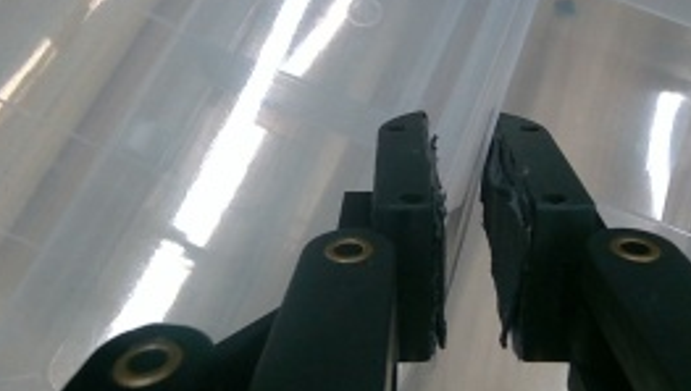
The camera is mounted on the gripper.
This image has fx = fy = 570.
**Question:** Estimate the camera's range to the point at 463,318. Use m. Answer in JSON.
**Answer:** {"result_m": 0.275}

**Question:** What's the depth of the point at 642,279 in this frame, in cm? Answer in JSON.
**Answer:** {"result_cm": 6.6}

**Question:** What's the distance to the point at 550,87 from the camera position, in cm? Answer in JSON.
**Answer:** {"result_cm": 30.5}

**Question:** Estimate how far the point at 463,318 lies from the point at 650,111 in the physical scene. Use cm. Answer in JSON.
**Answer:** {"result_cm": 15.6}

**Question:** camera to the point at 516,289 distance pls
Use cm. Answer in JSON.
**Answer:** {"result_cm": 8.4}

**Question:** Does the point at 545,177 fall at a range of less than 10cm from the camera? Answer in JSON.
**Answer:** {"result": true}

